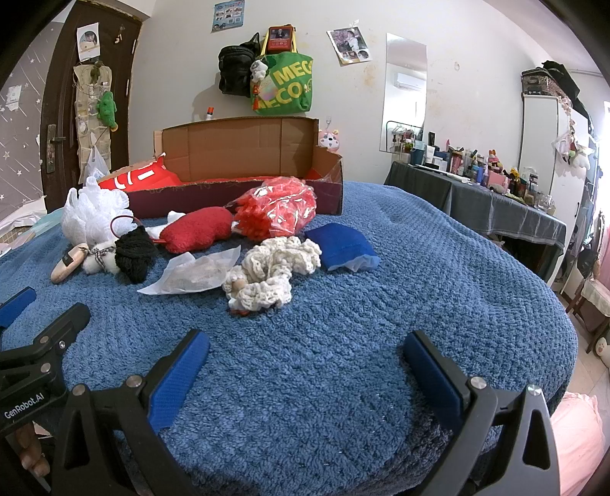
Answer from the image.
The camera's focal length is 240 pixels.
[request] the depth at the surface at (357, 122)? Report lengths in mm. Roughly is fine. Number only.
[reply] 1255
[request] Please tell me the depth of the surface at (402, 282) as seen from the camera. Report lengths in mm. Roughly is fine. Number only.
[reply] 155
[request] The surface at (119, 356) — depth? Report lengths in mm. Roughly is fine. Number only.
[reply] 78
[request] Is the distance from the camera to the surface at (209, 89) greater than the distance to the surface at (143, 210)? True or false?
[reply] true
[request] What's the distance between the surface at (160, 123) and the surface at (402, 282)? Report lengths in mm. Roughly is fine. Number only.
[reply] 1700
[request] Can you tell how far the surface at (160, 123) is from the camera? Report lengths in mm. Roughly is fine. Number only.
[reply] 1190
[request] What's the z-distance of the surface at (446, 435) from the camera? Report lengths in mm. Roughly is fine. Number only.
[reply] 56
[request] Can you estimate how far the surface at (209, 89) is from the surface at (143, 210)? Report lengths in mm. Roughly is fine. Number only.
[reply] 1341
